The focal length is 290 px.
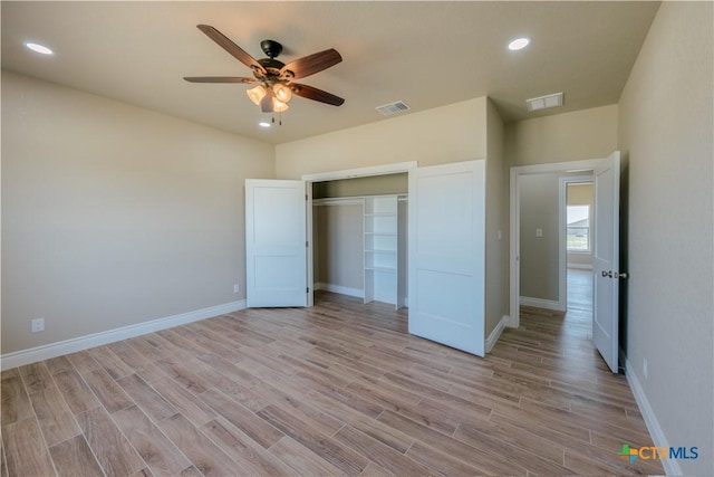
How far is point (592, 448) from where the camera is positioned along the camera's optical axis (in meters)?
1.81

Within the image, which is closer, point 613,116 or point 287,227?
point 613,116

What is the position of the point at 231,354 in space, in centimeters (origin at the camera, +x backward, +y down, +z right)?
(-312, 125, -135)

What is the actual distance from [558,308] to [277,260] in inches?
182

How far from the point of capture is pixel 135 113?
352 cm

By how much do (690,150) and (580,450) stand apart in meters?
1.82

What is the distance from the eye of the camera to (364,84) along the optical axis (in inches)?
113

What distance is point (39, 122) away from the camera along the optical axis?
9.43 feet

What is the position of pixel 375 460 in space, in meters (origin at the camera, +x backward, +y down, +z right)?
(-1.74, 1.33, 0.11)

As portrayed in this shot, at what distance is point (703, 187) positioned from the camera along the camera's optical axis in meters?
1.32

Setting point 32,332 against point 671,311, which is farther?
point 32,332

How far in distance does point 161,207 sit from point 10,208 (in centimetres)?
127

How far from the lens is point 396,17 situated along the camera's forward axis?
1947mm

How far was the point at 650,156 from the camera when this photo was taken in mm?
2068

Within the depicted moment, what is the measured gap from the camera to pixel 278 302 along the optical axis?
15.7 ft

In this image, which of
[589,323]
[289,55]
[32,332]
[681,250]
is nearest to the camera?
[681,250]

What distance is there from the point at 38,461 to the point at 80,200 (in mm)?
2505

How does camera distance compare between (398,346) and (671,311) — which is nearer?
(671,311)

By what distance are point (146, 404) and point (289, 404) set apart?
43.8 inches

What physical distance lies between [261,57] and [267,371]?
2840 mm

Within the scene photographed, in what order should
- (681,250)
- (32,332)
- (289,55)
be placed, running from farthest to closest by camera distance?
(32,332) > (289,55) > (681,250)

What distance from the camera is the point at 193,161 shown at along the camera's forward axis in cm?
410

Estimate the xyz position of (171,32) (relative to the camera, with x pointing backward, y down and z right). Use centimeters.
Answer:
(-213, -151, -137)
